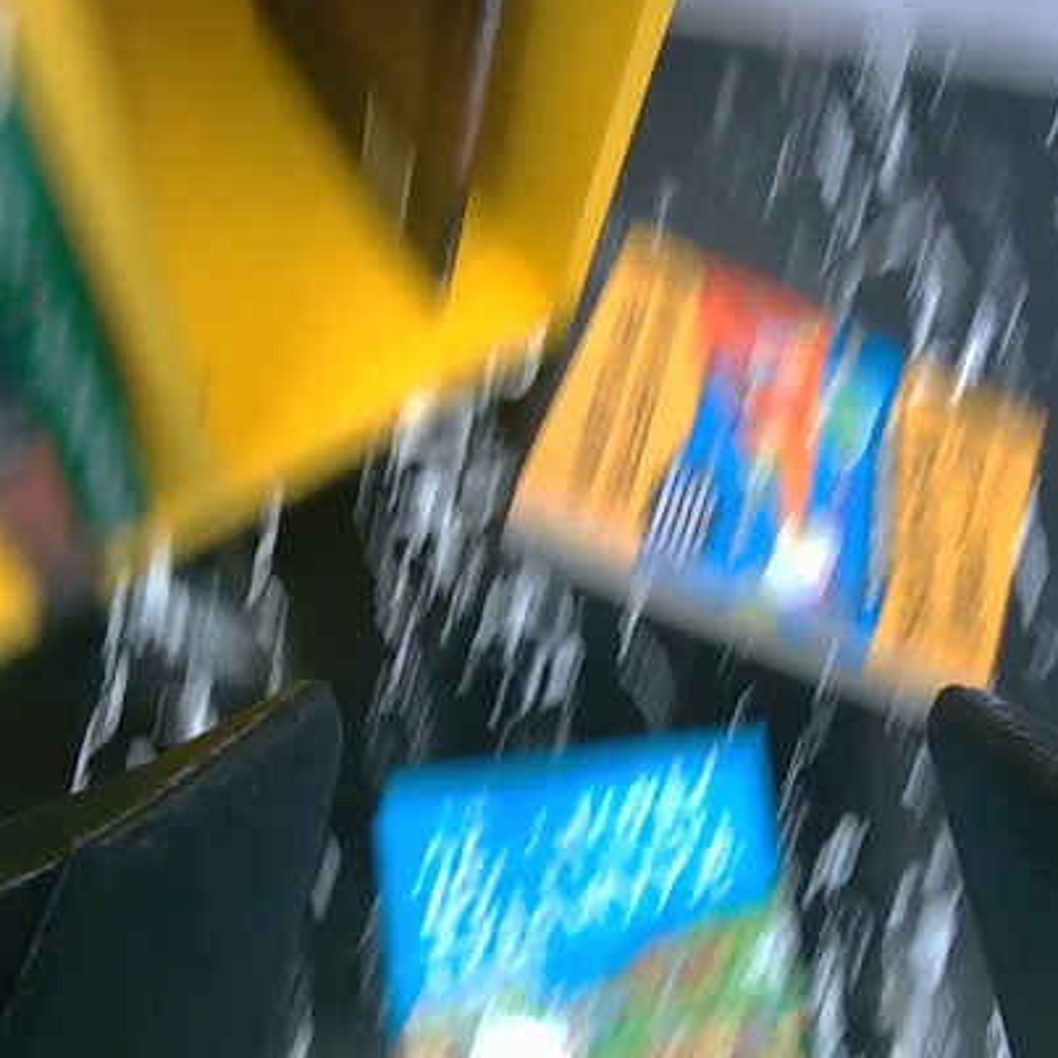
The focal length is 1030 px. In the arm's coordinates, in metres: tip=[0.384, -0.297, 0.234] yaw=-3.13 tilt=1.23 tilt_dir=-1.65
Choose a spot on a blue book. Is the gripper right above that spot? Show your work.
Blue book: at (599, 970)
Where the gripper would land: (482, 851)
Gap right in the image ~ 0.040 m
Gap up in the image ~ -0.035 m
Image right, in the arm's axes = (cos(yaw), sin(yaw)) = (cos(-3.13), sin(-3.13)) = (-1.000, -0.012)
Image up, in the arm's axes = (-sin(yaw), cos(yaw)) = (0.012, -1.000)
Move = gap right * image right + gap up * image up = 0.040 * (-1.000, -0.012) + (-0.035) * (0.012, -1.000) = (-0.040, 0.035) m
New position = tip + move = (0.384, -0.297) + (-0.040, 0.035) = (0.344, -0.262) m
Distance to move = sqrt((-0.040)**2 + 0.035**2) = 0.053 m
Lined up (within 0.02 m)? 0.053 >= 0.02, so no
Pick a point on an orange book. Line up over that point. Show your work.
Orange book: at (783, 458)
Where the gripper would land: (482, 851)
Gap right in the image ~ 0.109 m
Gap up in the image ~ 0.158 m
Image right, in the arm's axes = (cos(yaw), sin(yaw)) = (cos(-3.13), sin(-3.13)) = (-1.000, -0.012)
Image up, in the arm's axes = (-sin(yaw), cos(yaw)) = (0.012, -1.000)
Move = gap right * image right + gap up * image up = 0.109 * (-1.000, -0.012) + 0.158 * (0.012, -1.000) = (-0.107, -0.159) m
New position = tip + move = (0.384, -0.297) + (-0.107, -0.159) = (0.277, -0.456) m
Distance to move = sqrt((-0.107)**2 + (-0.159)**2) = 0.192 m
Lined up already (within 0.02 m)? 0.192 >= 0.02, so no
